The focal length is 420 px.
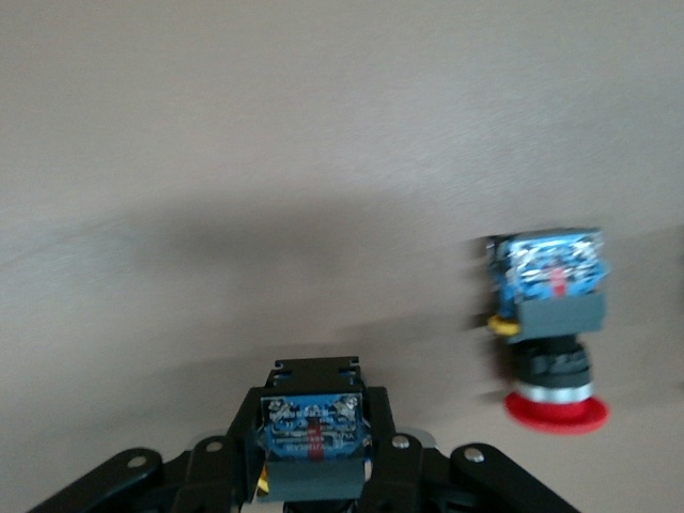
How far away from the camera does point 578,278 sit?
150mm

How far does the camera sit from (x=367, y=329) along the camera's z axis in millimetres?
184

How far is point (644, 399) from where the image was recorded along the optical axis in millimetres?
188

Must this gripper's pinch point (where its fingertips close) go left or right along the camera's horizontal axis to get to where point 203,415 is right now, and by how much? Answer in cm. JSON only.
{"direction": "left", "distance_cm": 5.5}

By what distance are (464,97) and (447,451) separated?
0.158m

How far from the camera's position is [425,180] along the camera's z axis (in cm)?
17.6

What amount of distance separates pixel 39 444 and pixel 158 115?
0.164 metres

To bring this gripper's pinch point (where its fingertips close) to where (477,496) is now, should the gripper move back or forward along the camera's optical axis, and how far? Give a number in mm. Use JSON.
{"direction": "back", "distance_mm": 65}

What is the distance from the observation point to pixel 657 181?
0.572ft

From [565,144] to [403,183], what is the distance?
7.0 centimetres

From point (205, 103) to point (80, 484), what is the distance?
14.1cm

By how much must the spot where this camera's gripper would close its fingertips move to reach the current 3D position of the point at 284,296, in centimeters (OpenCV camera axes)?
(-1.6, -4.3, 1.9)

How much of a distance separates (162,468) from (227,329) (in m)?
0.079

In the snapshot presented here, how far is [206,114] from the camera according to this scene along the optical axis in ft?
0.570

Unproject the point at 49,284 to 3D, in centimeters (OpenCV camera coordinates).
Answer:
(-13.3, 1.2, 18.4)

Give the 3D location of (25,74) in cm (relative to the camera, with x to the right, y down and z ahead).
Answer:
(-13.4, -7.7, 17.3)

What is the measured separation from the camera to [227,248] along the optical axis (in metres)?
0.181

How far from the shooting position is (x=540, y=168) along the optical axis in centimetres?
17.4

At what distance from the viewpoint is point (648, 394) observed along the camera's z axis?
0.187 metres

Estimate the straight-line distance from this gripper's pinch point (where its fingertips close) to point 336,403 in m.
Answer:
0.036

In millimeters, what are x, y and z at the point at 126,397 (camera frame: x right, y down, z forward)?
(-101, 65, 191)

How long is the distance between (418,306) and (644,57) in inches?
5.44
